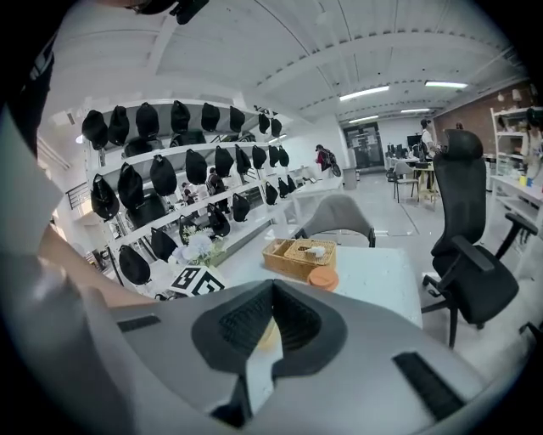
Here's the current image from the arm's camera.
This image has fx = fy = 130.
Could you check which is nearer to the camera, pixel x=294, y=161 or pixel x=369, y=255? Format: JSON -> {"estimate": "pixel x=369, y=255"}
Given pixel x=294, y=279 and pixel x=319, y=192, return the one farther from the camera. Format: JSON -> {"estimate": "pixel x=319, y=192"}
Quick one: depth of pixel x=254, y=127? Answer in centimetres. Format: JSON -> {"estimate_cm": 173}
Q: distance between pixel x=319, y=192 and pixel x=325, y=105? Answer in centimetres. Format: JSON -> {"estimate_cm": 389}
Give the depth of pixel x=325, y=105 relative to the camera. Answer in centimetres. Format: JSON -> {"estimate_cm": 319}
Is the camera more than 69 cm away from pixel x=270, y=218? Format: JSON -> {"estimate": true}
